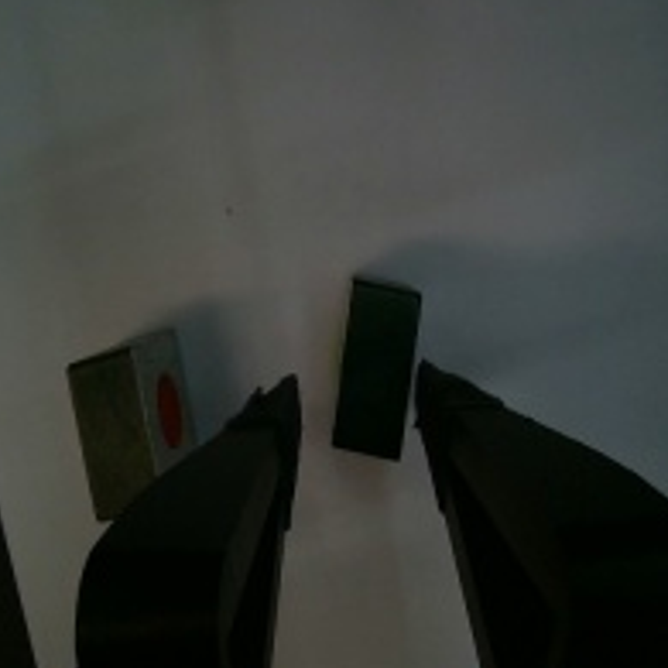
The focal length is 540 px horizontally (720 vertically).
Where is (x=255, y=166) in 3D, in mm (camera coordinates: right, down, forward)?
(-27, -43, 182)

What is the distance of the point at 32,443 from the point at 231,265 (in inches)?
3.46

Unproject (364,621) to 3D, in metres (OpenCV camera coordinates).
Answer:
(0.011, 0.078, 0.194)

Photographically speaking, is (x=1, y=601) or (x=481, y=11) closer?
(x=481, y=11)

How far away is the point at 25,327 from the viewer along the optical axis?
0.618 ft

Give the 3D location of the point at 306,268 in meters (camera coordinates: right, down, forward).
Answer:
(-0.009, -0.017, 0.184)

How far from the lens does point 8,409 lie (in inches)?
7.53

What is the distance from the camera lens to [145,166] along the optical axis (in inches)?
7.19

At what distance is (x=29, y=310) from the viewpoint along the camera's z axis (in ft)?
0.617

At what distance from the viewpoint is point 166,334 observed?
0.596 ft

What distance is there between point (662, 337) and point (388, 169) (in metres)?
0.103

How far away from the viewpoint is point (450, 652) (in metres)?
0.194

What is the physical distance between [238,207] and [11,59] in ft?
0.282

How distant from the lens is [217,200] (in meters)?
0.183

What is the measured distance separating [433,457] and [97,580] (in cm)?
8.4

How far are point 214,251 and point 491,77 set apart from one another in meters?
0.103

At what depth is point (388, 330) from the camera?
0.159 metres

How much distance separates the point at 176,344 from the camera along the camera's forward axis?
7.30 inches
